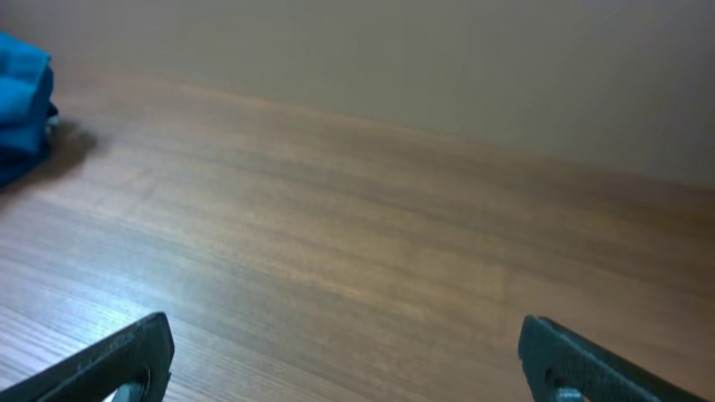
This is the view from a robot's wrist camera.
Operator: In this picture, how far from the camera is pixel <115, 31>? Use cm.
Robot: The camera depth at pixel <115, 31> is 71.6 centimetres.
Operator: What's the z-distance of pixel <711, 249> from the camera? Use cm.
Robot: The camera sees pixel <711, 249> at a depth of 44.5 centimetres.
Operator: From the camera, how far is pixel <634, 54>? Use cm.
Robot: In this image, the depth of pixel <634, 54> is roughly 48.1 centimetres.
